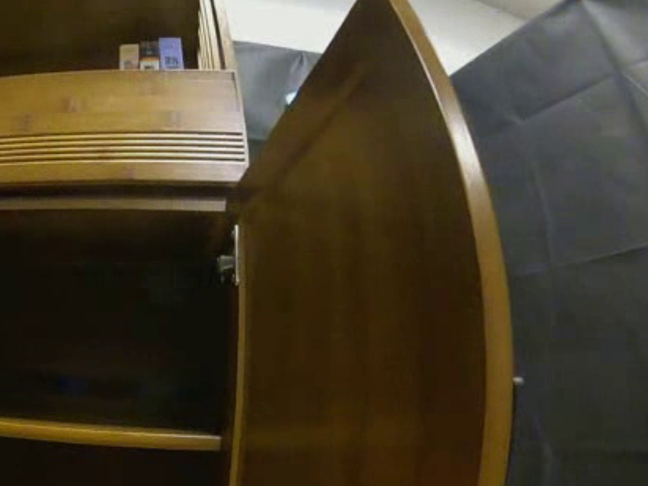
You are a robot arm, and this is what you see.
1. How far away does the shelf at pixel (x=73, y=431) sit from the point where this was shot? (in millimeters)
That's 326 millimeters.
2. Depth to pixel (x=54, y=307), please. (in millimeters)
Looks like 661 millimeters.
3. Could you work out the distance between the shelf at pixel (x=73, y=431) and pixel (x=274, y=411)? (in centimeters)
Roughly 17.7 centimeters.
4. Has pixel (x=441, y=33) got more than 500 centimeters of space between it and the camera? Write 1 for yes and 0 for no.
0
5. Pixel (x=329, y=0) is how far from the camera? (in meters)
Approximately 1.902 meters.
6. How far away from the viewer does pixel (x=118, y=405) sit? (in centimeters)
The depth is 64.6 centimeters.
